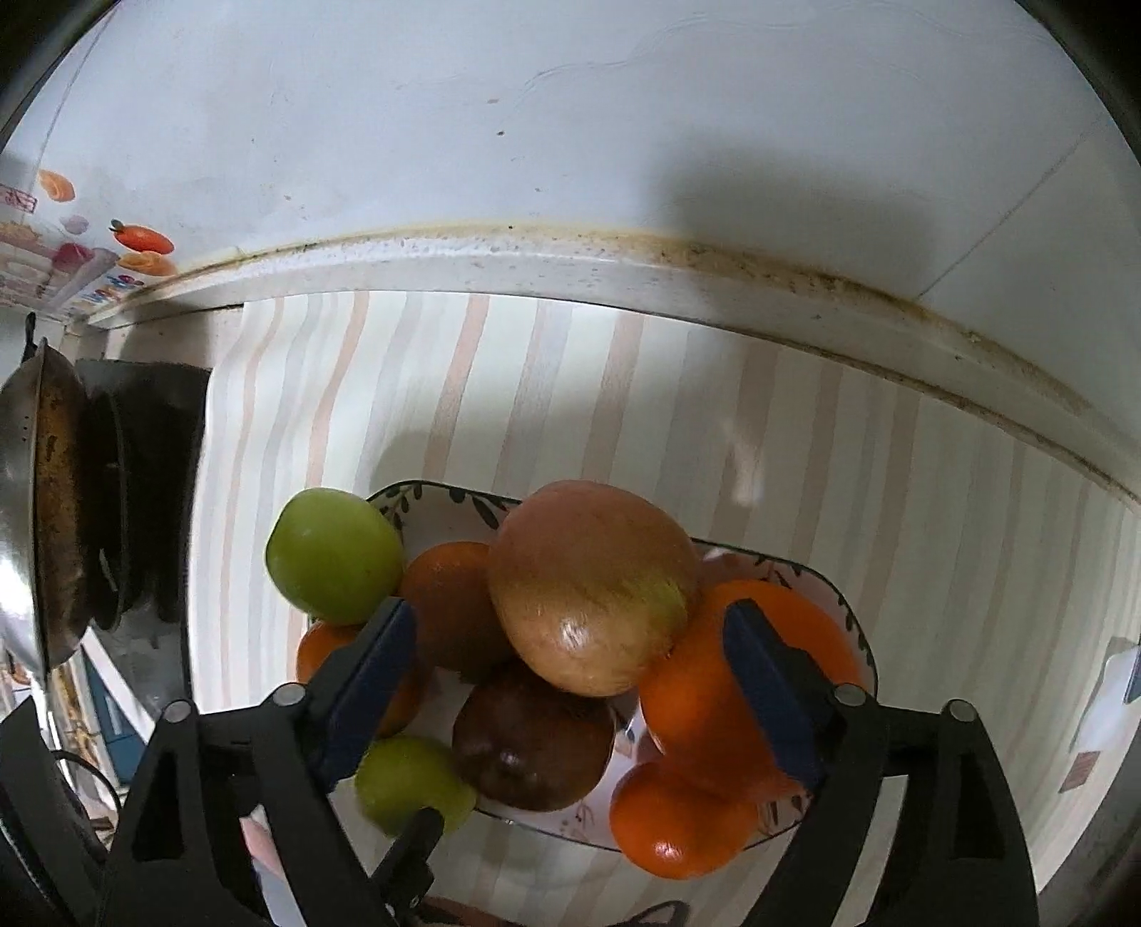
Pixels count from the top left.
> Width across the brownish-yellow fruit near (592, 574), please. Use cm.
My estimate is 6.0 centimetres.
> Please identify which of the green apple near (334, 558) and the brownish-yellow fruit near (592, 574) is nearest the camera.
The brownish-yellow fruit, I think.
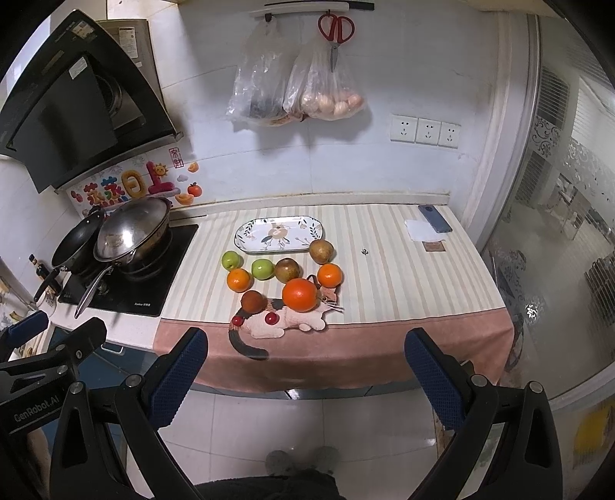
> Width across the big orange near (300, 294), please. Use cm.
My estimate is 7.9 centimetres.
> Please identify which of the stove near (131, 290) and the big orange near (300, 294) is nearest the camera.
The big orange, I think.
